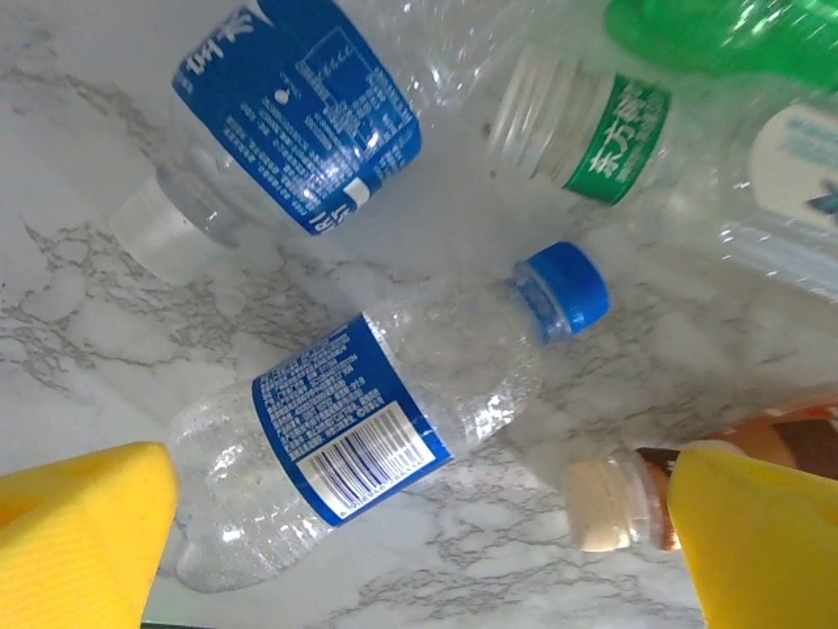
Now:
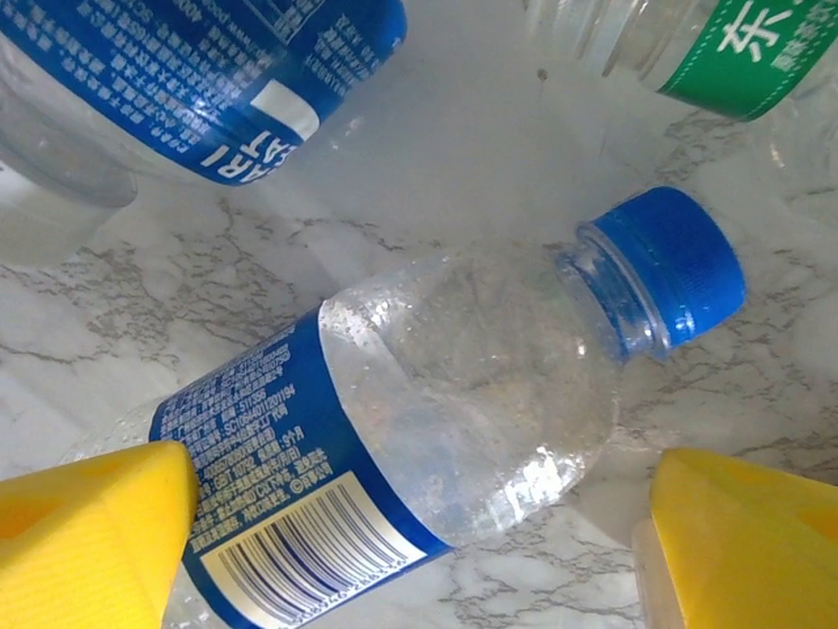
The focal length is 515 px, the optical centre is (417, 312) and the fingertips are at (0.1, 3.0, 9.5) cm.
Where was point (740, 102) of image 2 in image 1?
[604, 196]
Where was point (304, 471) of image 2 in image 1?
[366, 403]
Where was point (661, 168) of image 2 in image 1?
[566, 232]
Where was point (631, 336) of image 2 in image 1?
[549, 327]
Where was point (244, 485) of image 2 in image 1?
[325, 415]
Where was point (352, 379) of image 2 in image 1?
[393, 348]
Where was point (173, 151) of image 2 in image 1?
[298, 214]
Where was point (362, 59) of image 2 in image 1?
[399, 166]
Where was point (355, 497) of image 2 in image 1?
[398, 417]
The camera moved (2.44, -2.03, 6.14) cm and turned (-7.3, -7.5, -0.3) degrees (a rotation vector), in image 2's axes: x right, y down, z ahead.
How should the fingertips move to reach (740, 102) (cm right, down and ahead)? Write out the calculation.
Match in image 1: (604, 196)
Lens distortion: small
Without the rotation = (604, 196) rotated by (7.3, 7.5, 0.3) degrees = (695, 116)
Shift in x = 695 - 740 = -45 px
Pixels from centre = 695 - 417 = 278 px
Depth = (focal length · move right - pixels from centre · move ahead) / shift = (515 · 2.44 - 278 · 6.14) / (-45) = (1256.6 - 1706.92) / (-45) = -450.32 / (-45) = 10.0 cm
Right of the camera = (x - centre x) · depth / focal length = (740 - 417) · 10.0 / 515 = 6.3 cm
Down from the camera = (y - centre y) · depth / focal length = (102 - 312) · 10.0 / 515 = -4.1 cm
From the fingertips = (right, down, depth) - fingertips = (6.3, -4.1, 10.0) - (0.1, 3.0, 9.5) = (6.2, -7.1, 0.5) cm
Would the fingertips close on that exact spot? no
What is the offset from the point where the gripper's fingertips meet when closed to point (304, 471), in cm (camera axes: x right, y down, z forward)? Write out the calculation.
Match in image 1: (366, 403)
Lens distortion: small
Without the rotation = (366, 403) rotated by (7.3, 7.5, 0.3) degrees = (434, 336)
Shift in y = 336 - 471 = -135 px
Pixels from centre = 336 - 312 = 24 px
Depth = (focal length · move down - pixels from centre · move ahead) / shift = (515 · (-2.03) - 24 · 6.14) / (-135) = (-1045.45 - 147.36) / (-135) = -1192.81 / (-135) = 8.8 cm
Right of the camera = (x - centre x) · depth / focal length = (304 - 417) · 8.8 / 515 = -1.9 cm
Down from the camera = (y - centre y) · depth / focal length = (471 - 312) · 8.8 / 515 = 2.7 cm
From the fingertips = (right, down, depth) - fingertips = (-1.9, 2.7, 8.8) - (0.1, 3.0, 9.5) = (-2.0, -0.3, -0.7) cm
Would the fingertips close on that exact spot? maybe
